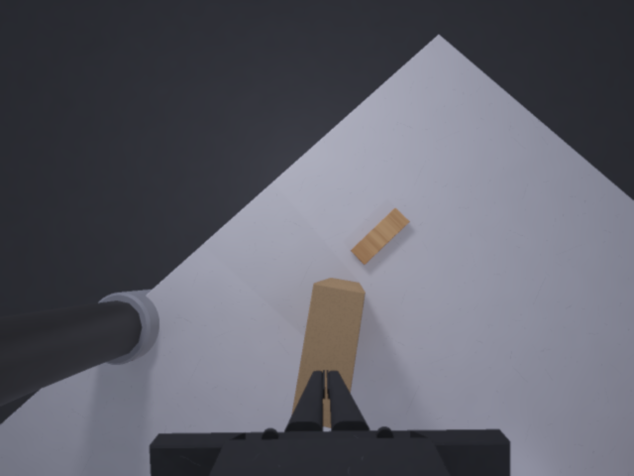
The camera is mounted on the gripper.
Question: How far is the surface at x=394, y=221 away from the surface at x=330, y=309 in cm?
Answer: 18.4

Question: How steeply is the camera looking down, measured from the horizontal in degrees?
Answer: 80

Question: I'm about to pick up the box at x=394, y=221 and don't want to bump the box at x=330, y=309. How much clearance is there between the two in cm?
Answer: 2.2

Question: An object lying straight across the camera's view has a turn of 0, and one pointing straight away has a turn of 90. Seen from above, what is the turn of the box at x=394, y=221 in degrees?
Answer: 43

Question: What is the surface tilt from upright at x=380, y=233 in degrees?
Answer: 90

